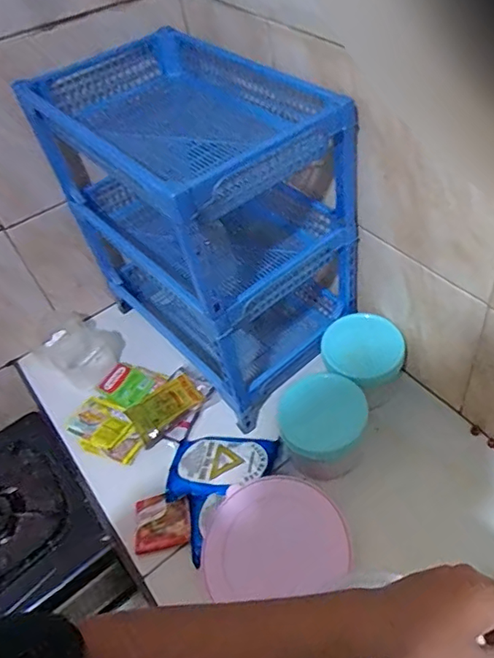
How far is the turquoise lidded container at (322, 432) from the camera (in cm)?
77.6
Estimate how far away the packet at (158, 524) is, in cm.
73.5
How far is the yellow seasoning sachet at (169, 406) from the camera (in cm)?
84.4
